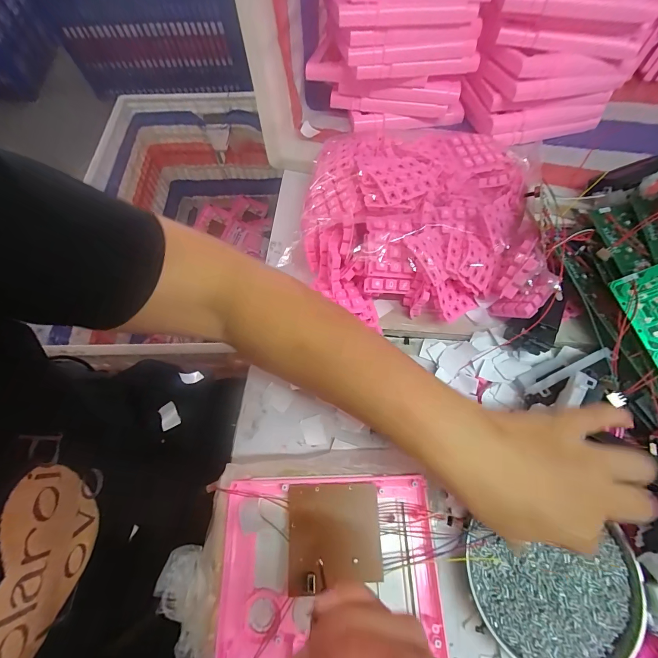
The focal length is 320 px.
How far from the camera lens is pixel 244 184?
1.267m

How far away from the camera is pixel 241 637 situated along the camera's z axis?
0.779 ft

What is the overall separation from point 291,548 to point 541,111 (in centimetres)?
57.8

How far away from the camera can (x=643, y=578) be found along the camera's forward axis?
10.20 inches

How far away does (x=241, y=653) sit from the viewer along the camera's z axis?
9.14 inches

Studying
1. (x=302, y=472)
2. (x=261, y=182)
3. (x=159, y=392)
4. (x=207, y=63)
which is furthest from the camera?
(x=207, y=63)

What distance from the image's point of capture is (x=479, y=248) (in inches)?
13.22

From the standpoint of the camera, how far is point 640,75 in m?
0.500

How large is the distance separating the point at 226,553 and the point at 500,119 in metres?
0.581

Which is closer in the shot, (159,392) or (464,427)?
(464,427)

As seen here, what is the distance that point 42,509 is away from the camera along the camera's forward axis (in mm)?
185

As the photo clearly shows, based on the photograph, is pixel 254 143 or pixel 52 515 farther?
pixel 254 143

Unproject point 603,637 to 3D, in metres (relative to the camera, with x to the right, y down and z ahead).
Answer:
(0.212, 0.238, 0.250)

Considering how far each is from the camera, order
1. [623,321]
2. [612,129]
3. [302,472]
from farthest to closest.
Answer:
[612,129]
[623,321]
[302,472]

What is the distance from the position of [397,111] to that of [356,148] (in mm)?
153

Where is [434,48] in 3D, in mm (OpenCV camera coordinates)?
(130, -346, 400)

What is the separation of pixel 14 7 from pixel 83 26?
1.651 feet

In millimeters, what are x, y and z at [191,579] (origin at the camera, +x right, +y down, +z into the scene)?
(-107, 196, 254)

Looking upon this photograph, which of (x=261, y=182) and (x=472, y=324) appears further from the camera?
(x=261, y=182)

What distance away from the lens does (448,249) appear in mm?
329

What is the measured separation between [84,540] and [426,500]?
252mm

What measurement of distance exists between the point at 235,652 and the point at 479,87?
0.641m

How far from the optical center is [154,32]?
4.632 ft
